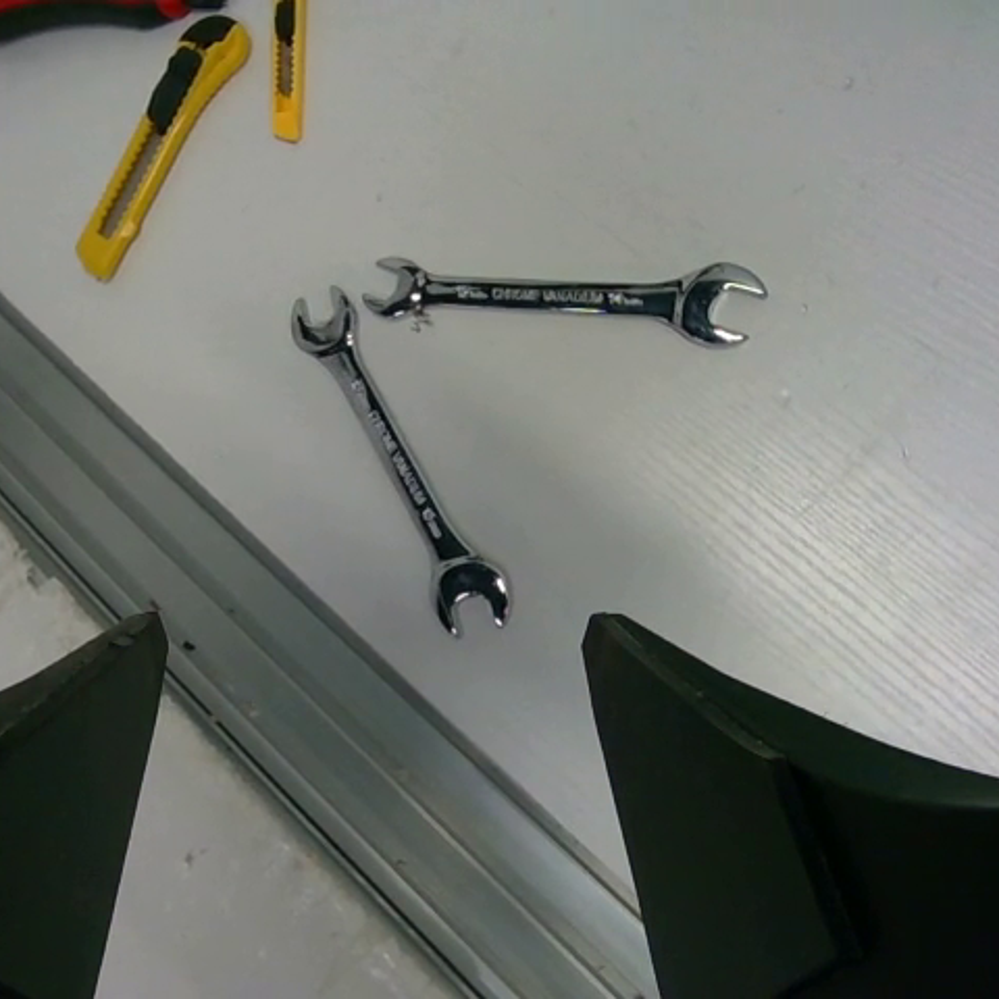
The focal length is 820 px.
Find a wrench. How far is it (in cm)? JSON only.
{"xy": [463, 577], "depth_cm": 31.7}
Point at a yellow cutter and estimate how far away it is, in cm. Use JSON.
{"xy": [213, 46], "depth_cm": 35.4}
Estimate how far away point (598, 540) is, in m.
0.302
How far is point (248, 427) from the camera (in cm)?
35.3
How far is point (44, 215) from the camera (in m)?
0.395
